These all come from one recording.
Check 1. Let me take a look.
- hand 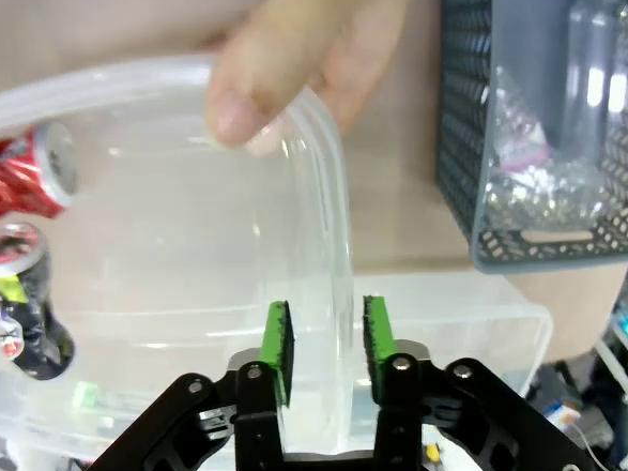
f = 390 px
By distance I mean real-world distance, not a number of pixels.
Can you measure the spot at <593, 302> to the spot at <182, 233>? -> about 0.545 meters
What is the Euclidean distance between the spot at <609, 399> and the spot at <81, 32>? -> about 2.507 meters
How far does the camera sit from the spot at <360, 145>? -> about 0.352 meters
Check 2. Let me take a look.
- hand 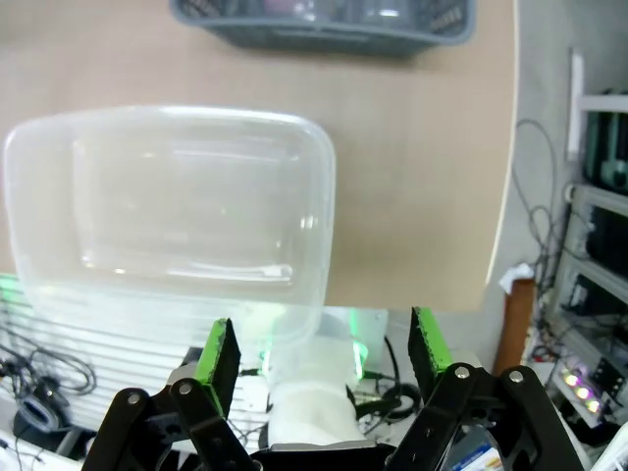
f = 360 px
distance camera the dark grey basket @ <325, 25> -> about 0.219 meters
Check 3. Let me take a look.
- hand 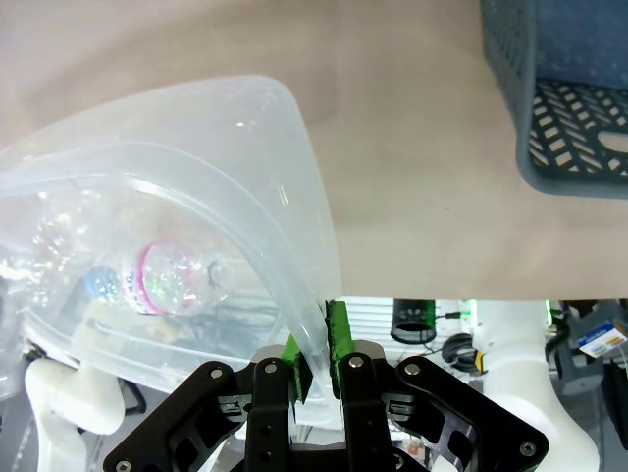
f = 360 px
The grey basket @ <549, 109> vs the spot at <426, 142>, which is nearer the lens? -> the grey basket @ <549, 109>
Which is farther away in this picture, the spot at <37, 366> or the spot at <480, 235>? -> the spot at <37, 366>
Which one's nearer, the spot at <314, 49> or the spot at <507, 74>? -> the spot at <507, 74>
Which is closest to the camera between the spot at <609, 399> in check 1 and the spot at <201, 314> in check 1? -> the spot at <201, 314> in check 1
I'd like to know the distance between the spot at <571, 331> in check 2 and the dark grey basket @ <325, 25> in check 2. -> about 1.464 meters
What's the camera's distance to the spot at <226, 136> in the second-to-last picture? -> about 0.360 meters
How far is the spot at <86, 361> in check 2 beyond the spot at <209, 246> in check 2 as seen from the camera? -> about 0.212 meters
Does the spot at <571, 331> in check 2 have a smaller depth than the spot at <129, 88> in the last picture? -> no
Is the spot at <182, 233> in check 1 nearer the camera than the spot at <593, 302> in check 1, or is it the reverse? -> the spot at <182, 233> in check 1
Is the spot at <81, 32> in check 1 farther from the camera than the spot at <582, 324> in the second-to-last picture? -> no
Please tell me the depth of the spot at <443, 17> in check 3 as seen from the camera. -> about 0.200 meters
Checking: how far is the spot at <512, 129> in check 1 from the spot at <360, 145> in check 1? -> about 0.139 meters
